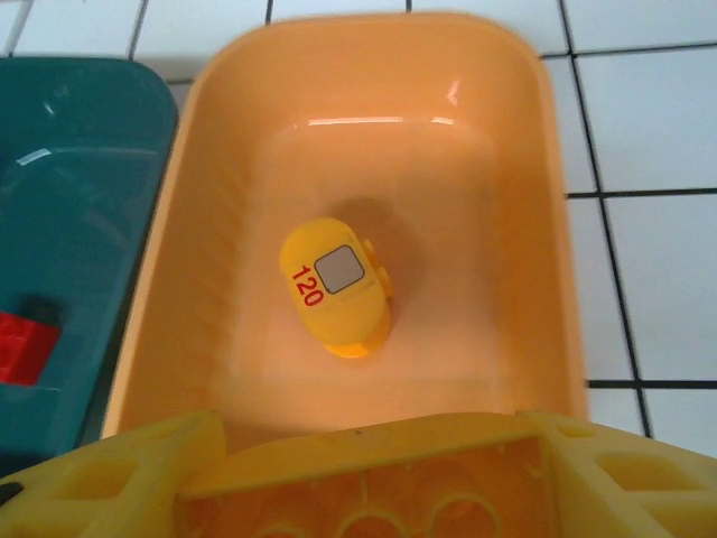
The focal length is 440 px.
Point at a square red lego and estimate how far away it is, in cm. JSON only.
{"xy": [28, 341], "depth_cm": 22.2}
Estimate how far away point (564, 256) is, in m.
0.16
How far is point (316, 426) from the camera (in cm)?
20.7
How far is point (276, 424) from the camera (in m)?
0.21
